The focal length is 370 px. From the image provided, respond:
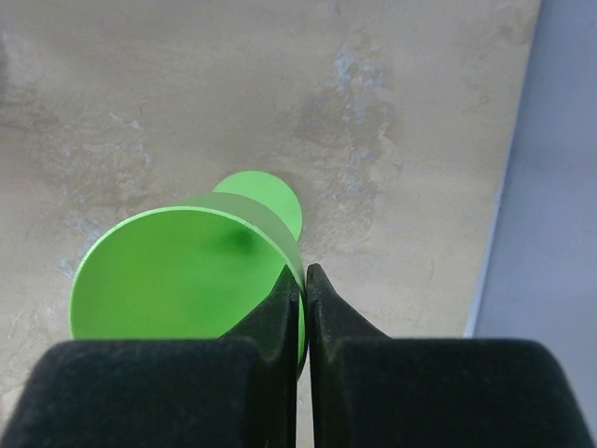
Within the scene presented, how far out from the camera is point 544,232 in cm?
30.7

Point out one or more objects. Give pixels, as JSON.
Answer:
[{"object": "green wine glass", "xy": [187, 271]}]

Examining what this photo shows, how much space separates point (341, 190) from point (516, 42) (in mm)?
191

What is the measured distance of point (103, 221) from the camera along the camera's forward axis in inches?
12.05

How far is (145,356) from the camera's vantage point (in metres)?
0.034

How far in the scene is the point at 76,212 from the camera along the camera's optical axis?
0.303 m

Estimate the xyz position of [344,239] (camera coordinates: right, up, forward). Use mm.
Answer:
(35, -9, 321)

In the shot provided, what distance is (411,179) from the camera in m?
0.316

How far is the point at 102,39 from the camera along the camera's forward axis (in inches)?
11.17

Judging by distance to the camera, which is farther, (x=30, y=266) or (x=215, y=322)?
(x=30, y=266)

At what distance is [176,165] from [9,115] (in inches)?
5.34

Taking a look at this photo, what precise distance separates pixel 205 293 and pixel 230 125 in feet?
0.551

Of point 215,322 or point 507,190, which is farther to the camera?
point 507,190

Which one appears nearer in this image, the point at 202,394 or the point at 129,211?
the point at 202,394

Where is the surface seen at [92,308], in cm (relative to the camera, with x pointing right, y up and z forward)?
(-7.8, -2.9, 13.4)

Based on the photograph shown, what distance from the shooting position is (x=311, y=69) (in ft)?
0.973

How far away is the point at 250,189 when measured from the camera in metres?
0.302

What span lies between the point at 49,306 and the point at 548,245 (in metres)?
0.428
